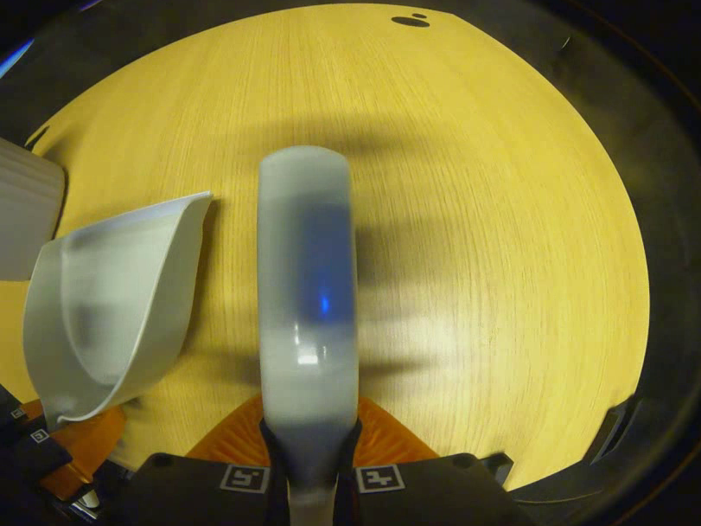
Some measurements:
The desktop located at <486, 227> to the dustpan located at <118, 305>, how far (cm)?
26.5 cm.
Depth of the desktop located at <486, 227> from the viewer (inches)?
6.6 in.
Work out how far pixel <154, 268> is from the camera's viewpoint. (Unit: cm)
16.6 cm.
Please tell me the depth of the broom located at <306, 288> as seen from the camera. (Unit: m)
0.092 m.
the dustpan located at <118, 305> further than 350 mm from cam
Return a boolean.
False
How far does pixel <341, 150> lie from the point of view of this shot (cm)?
17.5 cm.
